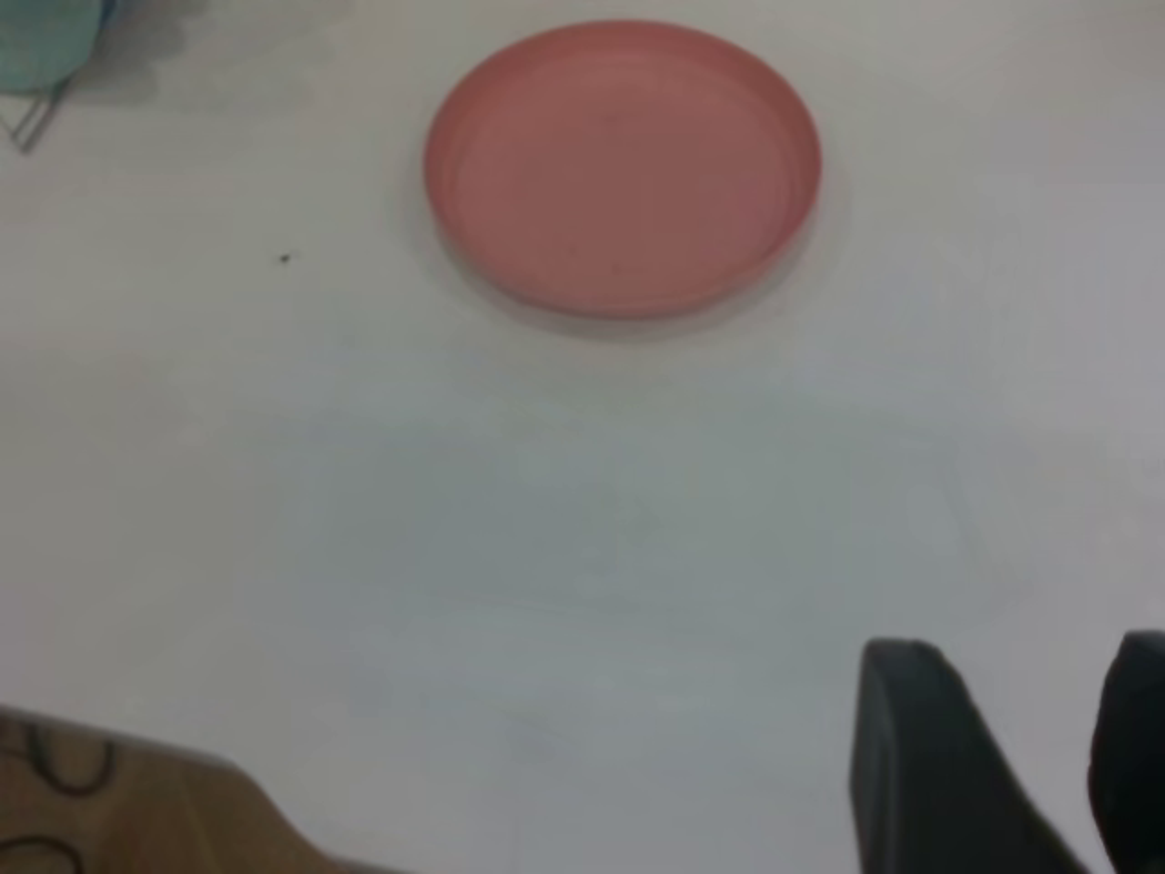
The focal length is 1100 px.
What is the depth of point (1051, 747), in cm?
42.7
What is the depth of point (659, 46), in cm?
62.7
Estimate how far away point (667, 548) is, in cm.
47.7
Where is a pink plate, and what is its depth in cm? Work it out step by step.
Pixel: (625, 168)
Edge pixels: (426, 170), (820, 170)
Apparent size = 820 - 426 = 394 px
True size ~ 20.3 cm
Distance from the camera = focal length * true size / apparent size = 1100 * 20.3 / 394 = 56.7 cm
